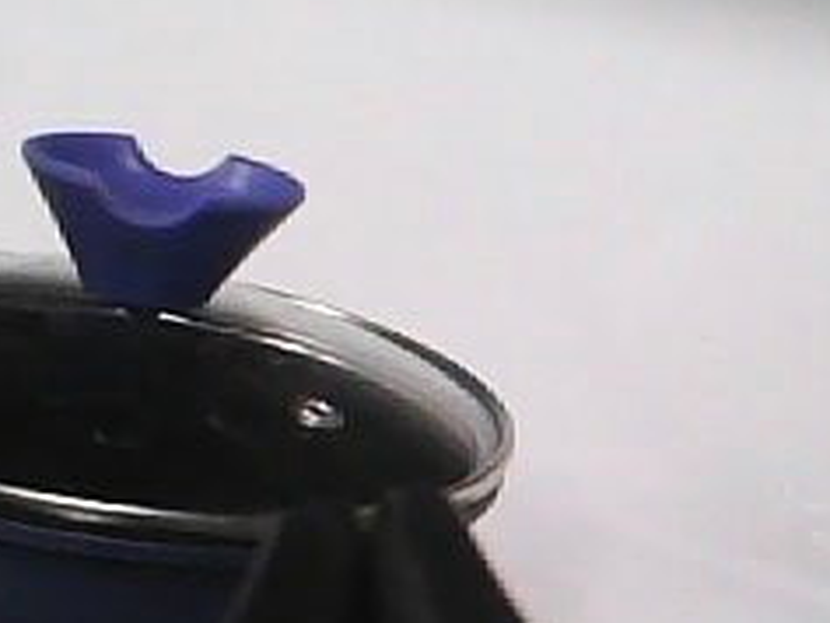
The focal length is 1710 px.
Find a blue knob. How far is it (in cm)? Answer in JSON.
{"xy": [148, 232], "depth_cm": 35.0}
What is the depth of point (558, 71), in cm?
61.9
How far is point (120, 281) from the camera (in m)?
0.360
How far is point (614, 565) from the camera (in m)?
0.626
